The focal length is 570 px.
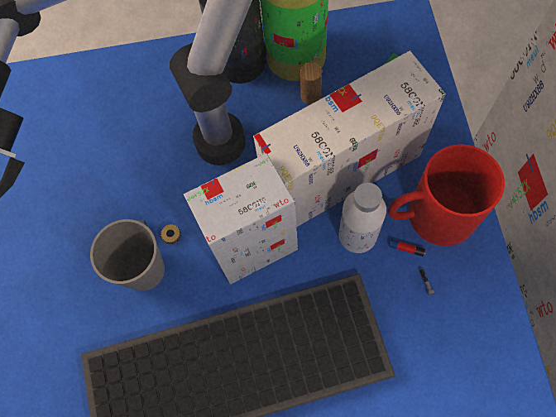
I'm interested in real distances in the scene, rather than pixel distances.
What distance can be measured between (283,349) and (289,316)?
0.040 m

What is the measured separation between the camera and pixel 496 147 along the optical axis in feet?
4.253

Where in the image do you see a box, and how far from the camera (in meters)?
[246, 218], 0.583 meters

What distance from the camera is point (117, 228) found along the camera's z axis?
686 mm

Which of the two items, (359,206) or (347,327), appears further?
(347,327)

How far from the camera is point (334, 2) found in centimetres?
186.3

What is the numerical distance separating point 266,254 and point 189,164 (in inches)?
7.50

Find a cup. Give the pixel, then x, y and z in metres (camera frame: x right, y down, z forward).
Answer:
(127, 256), at (-0.195, 0.062, 0.742)

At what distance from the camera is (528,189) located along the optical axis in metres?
1.169

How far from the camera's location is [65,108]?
0.840m

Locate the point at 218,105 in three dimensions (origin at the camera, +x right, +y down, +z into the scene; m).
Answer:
(-0.069, -0.120, 0.666)

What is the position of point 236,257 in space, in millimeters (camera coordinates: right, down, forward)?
(-48, 56, 651)

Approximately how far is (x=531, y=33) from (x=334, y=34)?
3.908ft

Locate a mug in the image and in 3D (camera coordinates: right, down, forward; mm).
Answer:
(455, 189), at (235, -26, 761)

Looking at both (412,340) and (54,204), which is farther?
(54,204)

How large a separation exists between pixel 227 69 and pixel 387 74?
0.847ft

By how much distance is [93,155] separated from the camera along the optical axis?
2.659 feet

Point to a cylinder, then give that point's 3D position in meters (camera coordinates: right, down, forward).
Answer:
(310, 83), at (0.044, -0.168, 0.771)

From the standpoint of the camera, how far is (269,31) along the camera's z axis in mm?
758

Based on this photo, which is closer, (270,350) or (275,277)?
(270,350)

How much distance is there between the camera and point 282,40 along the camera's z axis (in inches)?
29.74
